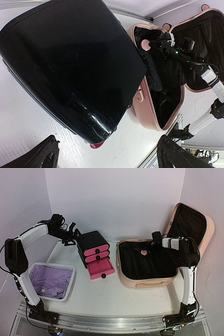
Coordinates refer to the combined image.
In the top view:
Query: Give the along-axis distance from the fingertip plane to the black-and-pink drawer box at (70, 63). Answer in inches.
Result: Estimated 2.4 inches.
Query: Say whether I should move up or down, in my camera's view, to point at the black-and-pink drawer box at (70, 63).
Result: Up from the camera's view.
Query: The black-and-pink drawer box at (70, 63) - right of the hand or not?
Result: no
